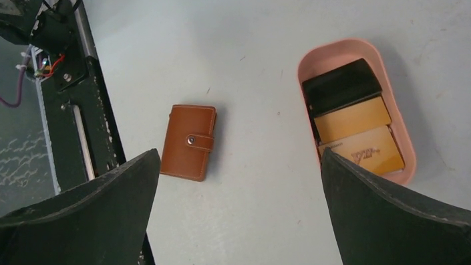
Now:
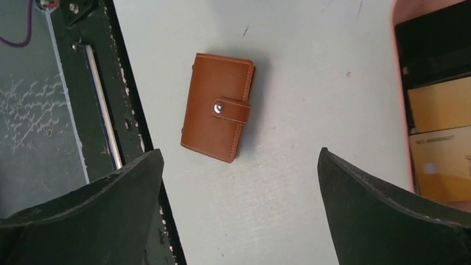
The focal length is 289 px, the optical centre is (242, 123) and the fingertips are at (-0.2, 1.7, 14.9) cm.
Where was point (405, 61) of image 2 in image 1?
[310, 102]
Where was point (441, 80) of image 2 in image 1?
[331, 111]
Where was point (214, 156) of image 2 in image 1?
[187, 177]
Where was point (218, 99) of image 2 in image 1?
[190, 134]
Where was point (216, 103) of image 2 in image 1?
[189, 137]
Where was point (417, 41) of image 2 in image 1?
[313, 90]
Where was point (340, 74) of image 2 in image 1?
[273, 114]
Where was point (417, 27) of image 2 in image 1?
[313, 82]
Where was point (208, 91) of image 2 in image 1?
[182, 130]
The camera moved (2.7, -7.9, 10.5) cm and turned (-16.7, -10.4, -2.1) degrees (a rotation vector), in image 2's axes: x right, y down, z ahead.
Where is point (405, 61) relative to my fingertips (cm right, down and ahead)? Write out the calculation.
Same point in image 1: (310, 102)
Lens distortion: small
Without the rotation = (310, 102) rotated by (16.7, 10.4, 2.1) degrees = (378, 12)
Shift in y = 12 - 61 = -49 px
Pixels from centre = 12 - 123 = -111 px
Depth = (focal length * move down - pixels from centre * move ahead) / shift = (289 * (-7.9) - (-111) * 10.5) / (-49) = (-2283.1 - (-1165.5)) / (-49) = -1117.6 / (-49) = 22.8 cm
Right of the camera ≈ 13.1 cm
Down from the camera ≈ -4.9 cm
Offset = (right, down, depth) - fingertips = (13.1, -4.9, 22.8) - (-0.2, 1.7, 14.9) = (13.3, -6.6, 7.9) cm
Between the fingers? no
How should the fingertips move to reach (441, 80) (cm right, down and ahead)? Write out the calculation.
Same point in image 1: (331, 111)
Lens distortion: small
Without the rotation = (331, 111) rotated by (16.7, 10.4, 2.1) degrees = (402, 23)
Shift in y = 23 - 80 = -57 px
Pixels from centre = 23 - 123 = -100 px
Depth = (focal length * move down - pixels from centre * move ahead) / shift = (289 * (-7.9) - (-100) * 10.5) / (-57) = (-2283.1 - (-1050)) / (-57) = -1233.1 / (-57) = 21.6 cm
Right of the camera ≈ 15.1 cm
Down from the camera ≈ -3.3 cm
Offset = (right, down, depth) - fingertips = (15.1, -3.3, 21.6) - (-0.2, 1.7, 14.9) = (15.3, -5.0, 6.7) cm
Between the fingers? no
